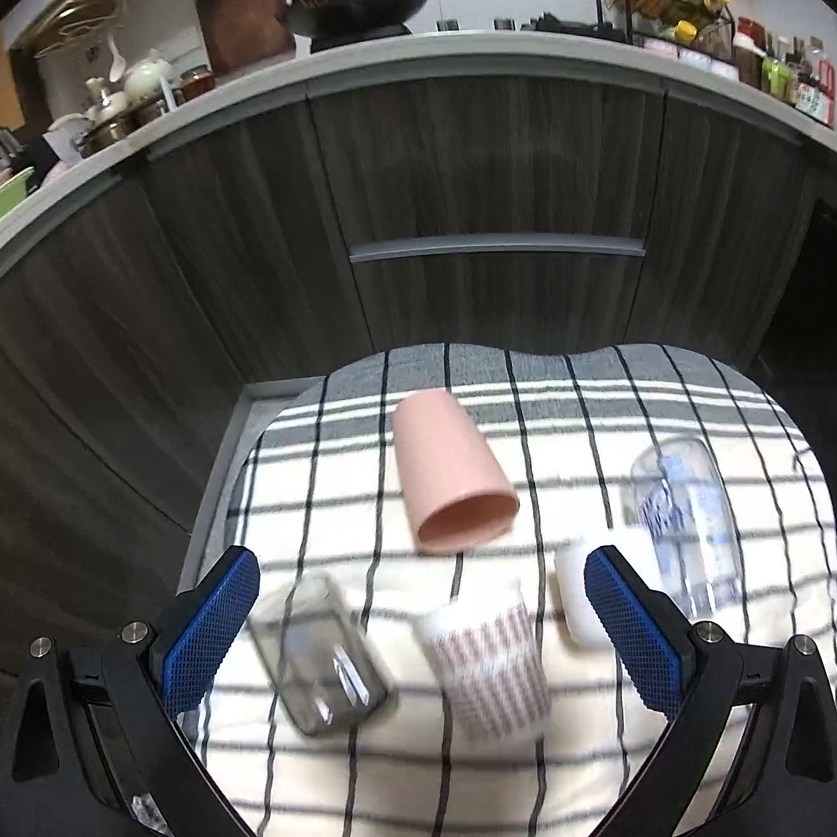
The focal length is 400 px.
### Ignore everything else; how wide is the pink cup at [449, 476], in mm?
Just about 66 mm.

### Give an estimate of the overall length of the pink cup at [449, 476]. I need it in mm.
Maybe 122 mm.

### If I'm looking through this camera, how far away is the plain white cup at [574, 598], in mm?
It's about 208 mm away.

